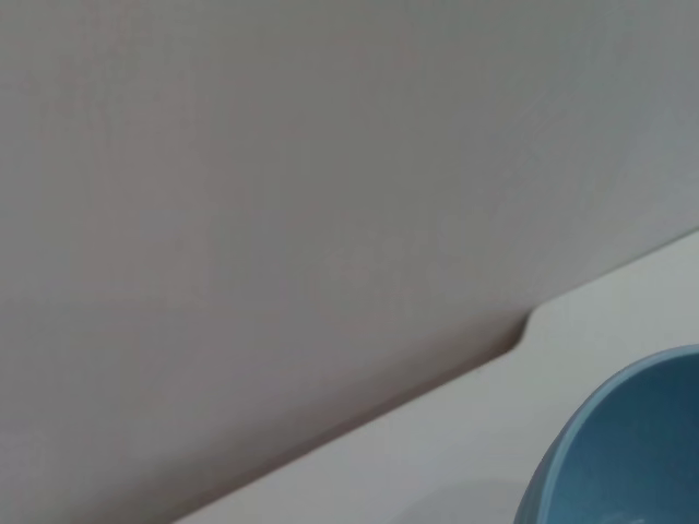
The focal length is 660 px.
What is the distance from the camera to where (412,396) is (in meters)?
0.446

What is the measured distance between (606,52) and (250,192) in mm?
212

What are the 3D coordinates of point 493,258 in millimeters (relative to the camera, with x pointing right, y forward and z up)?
(92, 405, 4)

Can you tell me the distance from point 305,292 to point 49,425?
125 mm

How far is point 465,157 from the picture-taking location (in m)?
0.335

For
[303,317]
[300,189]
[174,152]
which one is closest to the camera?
[174,152]

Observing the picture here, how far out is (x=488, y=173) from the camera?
35.4 cm

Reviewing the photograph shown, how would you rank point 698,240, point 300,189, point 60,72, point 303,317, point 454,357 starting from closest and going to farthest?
point 60,72 → point 300,189 → point 303,317 → point 454,357 → point 698,240

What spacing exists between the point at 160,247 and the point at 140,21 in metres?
0.087

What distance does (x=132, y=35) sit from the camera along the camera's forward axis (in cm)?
20.8

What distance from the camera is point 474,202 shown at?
36.2 centimetres

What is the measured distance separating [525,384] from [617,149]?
0.157 meters

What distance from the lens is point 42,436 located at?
0.284 m

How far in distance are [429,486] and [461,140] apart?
178 millimetres

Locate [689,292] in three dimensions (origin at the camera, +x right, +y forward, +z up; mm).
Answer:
(257, 498, -20)

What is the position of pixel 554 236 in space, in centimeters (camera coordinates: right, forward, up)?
(13.7, 43.3, 1.9)

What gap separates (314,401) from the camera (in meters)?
0.382

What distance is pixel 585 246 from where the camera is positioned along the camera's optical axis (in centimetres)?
46.7

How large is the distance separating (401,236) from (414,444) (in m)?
0.118

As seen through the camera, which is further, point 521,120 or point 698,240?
point 698,240

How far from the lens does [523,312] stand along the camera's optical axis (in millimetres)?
468

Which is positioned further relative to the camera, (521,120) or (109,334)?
(521,120)

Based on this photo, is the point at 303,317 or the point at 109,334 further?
the point at 303,317
